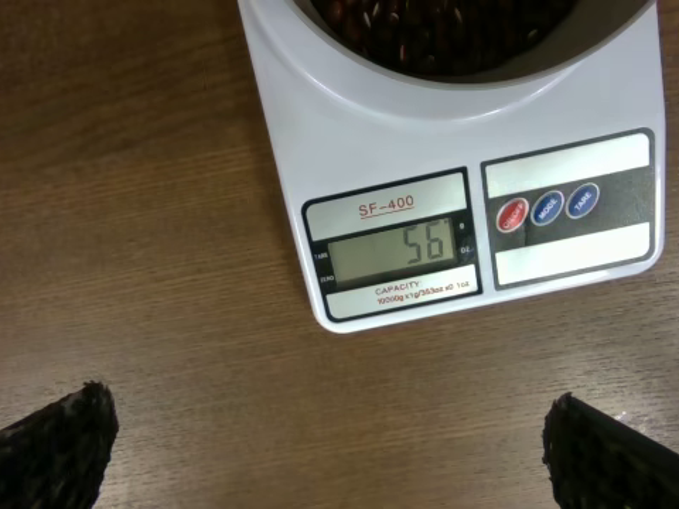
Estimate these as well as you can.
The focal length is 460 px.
Of the two, the surface at [9, 23] and the surface at [2, 393], the farther is the surface at [2, 393].
Of the two, the surface at [463, 365] and the surface at [279, 86], the farther is the surface at [463, 365].
Seen from the camera, the surface at [266, 282] lies at a depth of 8.5 inches.
distance from the surface at [9, 23] to the surface at [2, 393] is roughly 7.0 inches
Measured point to point, the surface at [266, 282] and the surface at [463, 365] are 4.0 inches apart.
In camera coordinates, the surface at [309, 433] has a depth of 9.1 inches.
Along the camera's viewing axis, the surface at [170, 71] is 7.9 inches out.
Going straight from the surface at [309, 433] to the surface at [170, 71] covers 7.2 inches.
